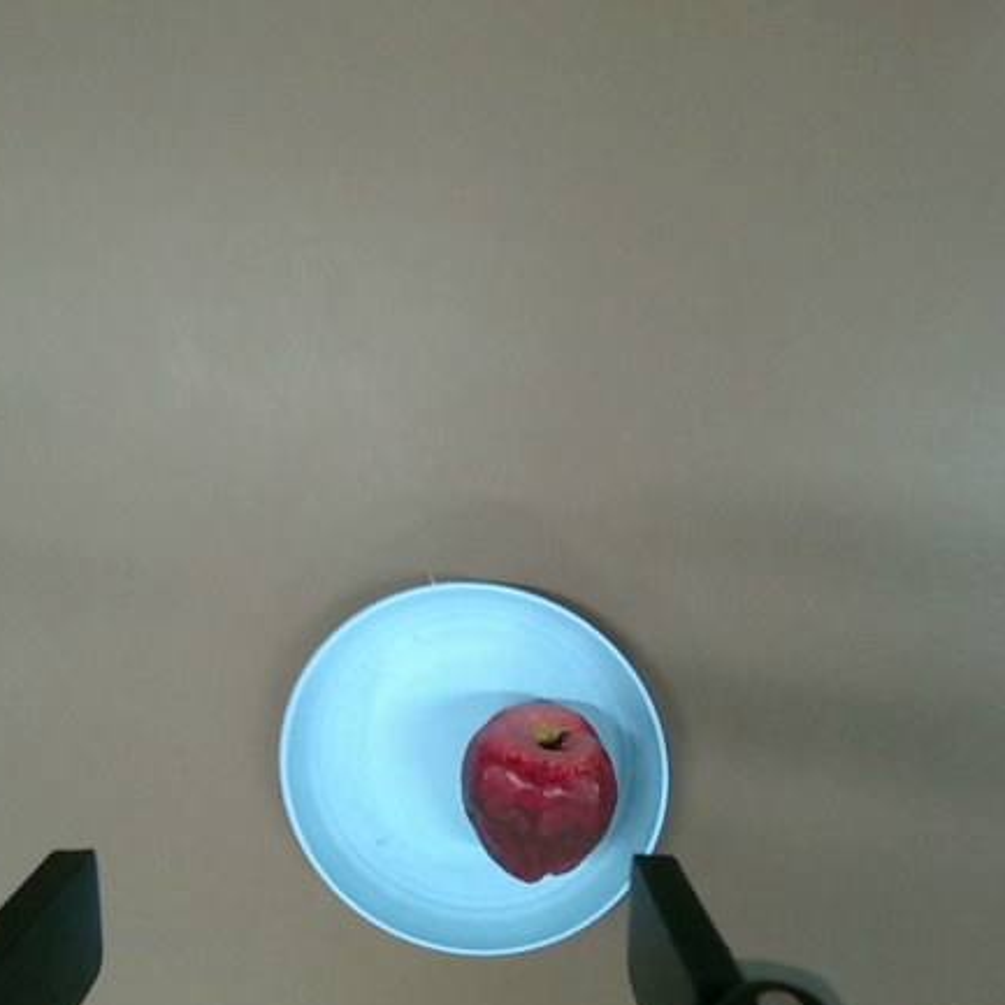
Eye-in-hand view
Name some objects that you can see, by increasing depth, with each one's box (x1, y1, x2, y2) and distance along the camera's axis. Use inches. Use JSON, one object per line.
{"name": "red apple", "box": [462, 701, 617, 882], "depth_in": 16.3}
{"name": "light blue plate", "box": [281, 583, 668, 956], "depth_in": 19.0}

